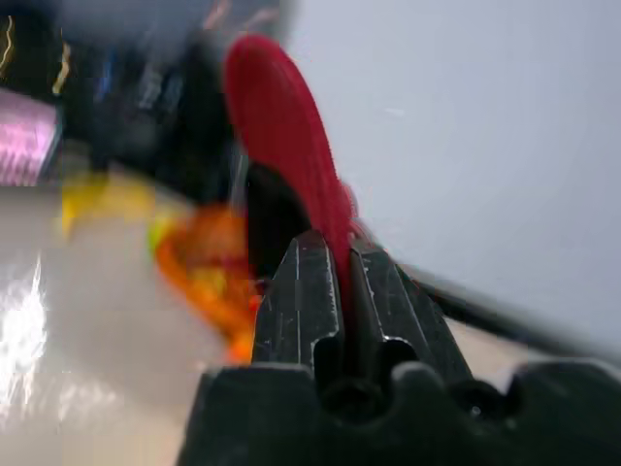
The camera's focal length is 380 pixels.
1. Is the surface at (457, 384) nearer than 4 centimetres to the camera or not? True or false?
false
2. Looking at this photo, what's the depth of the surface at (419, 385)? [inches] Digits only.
2.3
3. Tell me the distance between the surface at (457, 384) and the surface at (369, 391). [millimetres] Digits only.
14
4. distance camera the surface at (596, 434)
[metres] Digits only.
0.050
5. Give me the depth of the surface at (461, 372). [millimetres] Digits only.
70
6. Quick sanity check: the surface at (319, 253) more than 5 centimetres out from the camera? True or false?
true
